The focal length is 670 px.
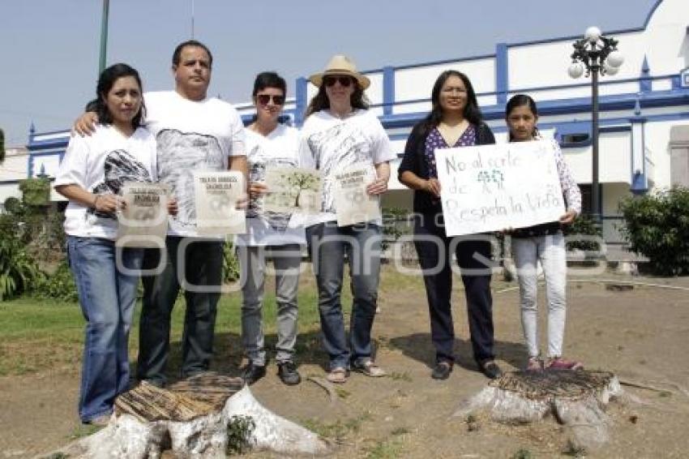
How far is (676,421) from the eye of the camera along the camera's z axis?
3689 mm

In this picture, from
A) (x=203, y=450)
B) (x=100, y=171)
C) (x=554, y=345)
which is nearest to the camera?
(x=203, y=450)

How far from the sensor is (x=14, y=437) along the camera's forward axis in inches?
147

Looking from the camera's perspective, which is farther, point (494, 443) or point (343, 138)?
point (343, 138)

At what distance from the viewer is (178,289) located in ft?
14.1

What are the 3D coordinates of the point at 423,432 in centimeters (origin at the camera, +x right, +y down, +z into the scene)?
(44, 112, 369)

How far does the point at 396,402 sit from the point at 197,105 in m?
2.27

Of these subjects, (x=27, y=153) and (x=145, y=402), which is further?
(x=27, y=153)

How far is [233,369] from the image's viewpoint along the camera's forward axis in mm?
5227

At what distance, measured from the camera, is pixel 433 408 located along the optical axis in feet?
13.5

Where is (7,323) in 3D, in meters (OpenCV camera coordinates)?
(-4.11, 1.15, 8.17)

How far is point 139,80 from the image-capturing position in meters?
3.91

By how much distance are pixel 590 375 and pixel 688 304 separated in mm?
5210

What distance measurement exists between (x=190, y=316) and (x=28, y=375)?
66.2 inches

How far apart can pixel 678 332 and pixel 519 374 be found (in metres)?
3.40

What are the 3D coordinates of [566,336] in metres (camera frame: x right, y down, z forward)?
(2.13, 1.03, 6.44)

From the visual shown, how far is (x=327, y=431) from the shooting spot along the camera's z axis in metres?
3.76

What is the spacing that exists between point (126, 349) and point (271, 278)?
7.89m

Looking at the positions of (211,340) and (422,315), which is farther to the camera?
(422,315)

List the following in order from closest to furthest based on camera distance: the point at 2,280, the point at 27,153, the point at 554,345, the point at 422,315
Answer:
1. the point at 554,345
2. the point at 422,315
3. the point at 2,280
4. the point at 27,153

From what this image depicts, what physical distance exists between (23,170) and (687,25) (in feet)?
111

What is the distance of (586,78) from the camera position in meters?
22.0

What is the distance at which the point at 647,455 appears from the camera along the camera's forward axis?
3260mm
